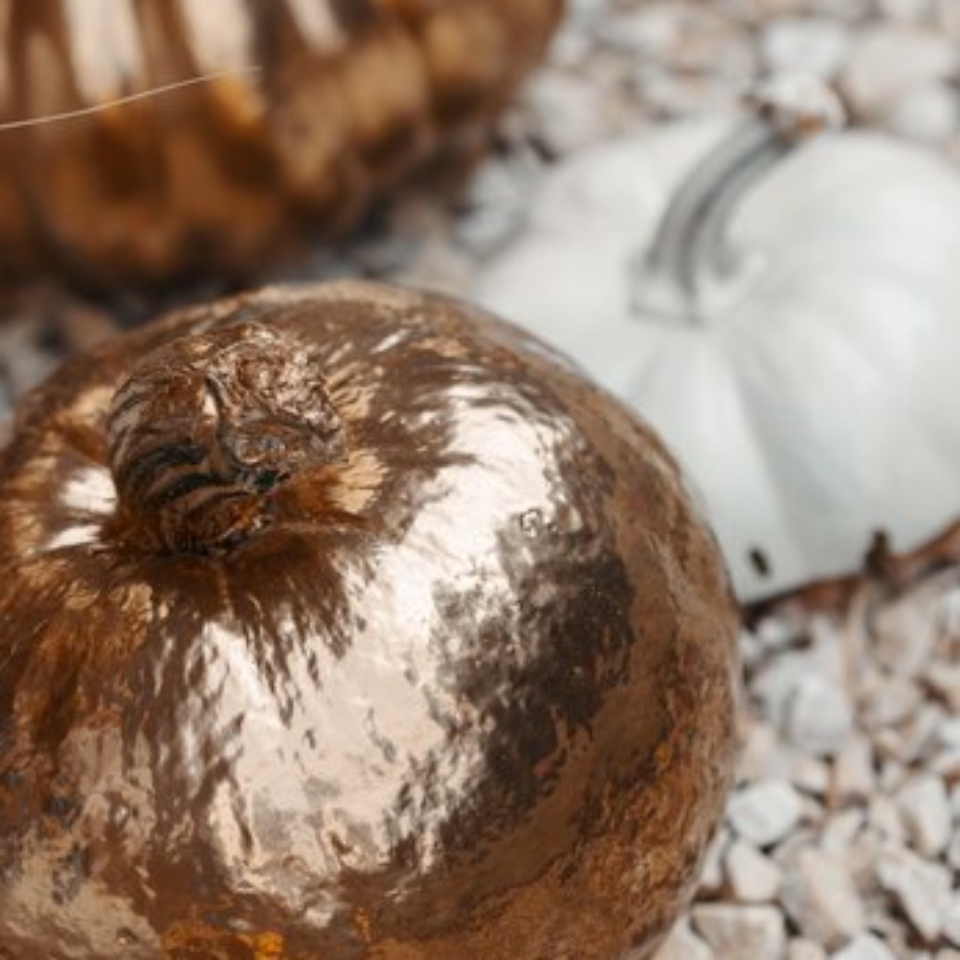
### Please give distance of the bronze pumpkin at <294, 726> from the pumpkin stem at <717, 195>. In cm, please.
The Euclidean distance from the bronze pumpkin at <294, 726> to the pumpkin stem at <717, 195> measures 17.4 centimeters.

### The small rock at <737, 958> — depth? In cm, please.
The z-distance from the camera to the small rock at <737, 958> is 74.2 centimeters.

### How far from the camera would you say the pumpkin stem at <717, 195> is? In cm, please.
In this image, the depth of the pumpkin stem at <717, 195> is roughly 77.9 centimeters.

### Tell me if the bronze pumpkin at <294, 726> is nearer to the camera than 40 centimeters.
No

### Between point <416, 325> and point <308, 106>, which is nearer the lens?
In the depth comparison of point <308, 106> and point <416, 325>, the closer one is point <416, 325>.

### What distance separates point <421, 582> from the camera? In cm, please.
Judging by eye, point <421, 582> is 65.7 centimeters from the camera.

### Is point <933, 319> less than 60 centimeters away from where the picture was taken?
No

